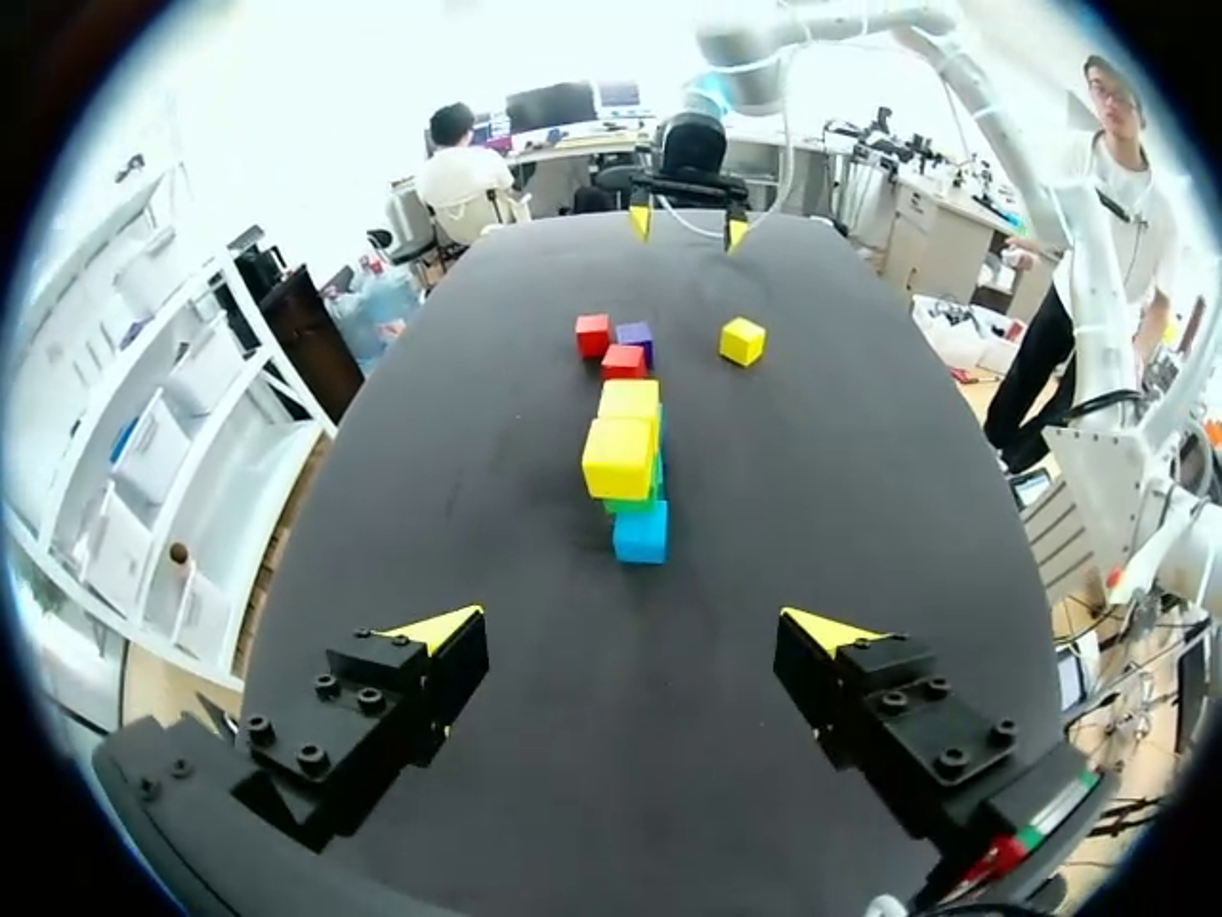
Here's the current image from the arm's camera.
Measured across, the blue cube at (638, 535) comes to 0.030 meters.
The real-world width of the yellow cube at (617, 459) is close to 0.034 meters.
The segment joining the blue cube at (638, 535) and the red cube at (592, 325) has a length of 0.223 meters.
